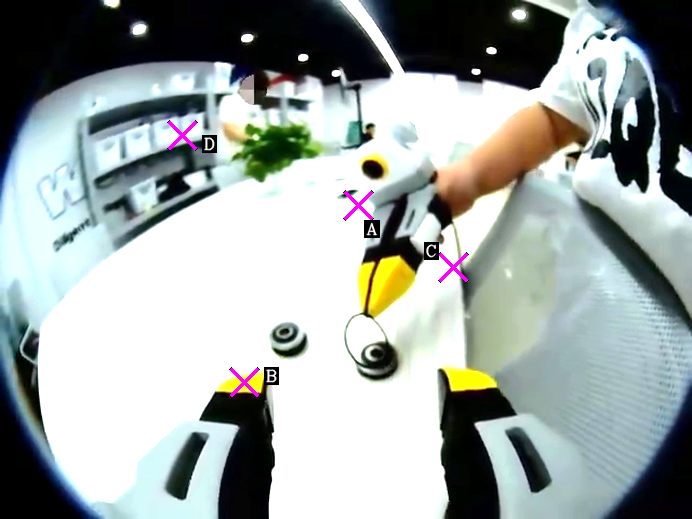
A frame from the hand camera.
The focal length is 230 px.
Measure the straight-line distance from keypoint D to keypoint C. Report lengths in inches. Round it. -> About 96 in
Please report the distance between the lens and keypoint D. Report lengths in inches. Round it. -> About 58 in
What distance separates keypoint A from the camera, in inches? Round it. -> About 25 in
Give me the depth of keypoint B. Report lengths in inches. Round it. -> About 3 in
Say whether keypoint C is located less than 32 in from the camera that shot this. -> Yep
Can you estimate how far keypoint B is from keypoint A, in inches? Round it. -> About 24 in
